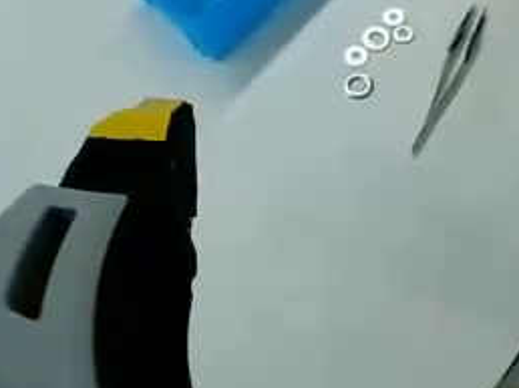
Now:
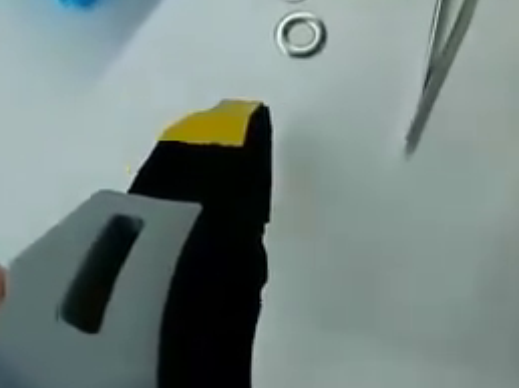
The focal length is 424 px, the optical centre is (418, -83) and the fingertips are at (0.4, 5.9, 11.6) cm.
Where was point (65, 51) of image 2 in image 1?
[202, 86]
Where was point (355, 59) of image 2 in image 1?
[389, 100]
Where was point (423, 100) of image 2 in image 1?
[426, 125]
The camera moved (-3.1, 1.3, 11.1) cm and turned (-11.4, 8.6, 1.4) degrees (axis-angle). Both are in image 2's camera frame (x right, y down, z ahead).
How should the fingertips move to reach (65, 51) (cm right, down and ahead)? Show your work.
Same point in image 1: (202, 86)
Lens distortion: too large to triangulate
Depth ≈ 12.3 cm
Right of the camera ≈ -14.6 cm
Down from the camera ≈ 5.5 cm
Offset = (right, down, depth) - fingertips = (-14.6, 5.5, 12.3) - (0.4, 5.9, 11.6) = (-15.0, -0.4, 0.7) cm
Would closing now pinch that exact spot? no
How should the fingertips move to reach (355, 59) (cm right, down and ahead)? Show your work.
Same point in image 1: (389, 100)
Lens distortion: too large to triangulate
Depth ≈ 14.8 cm
Right of the camera ≈ -2.3 cm
Down from the camera ≈ 5.2 cm
Offset = (right, down, depth) - fingertips = (-2.3, 5.2, 14.8) - (0.4, 5.9, 11.6) = (-2.7, -0.7, 3.2) cm
Would closing now pinch that exact spot? no
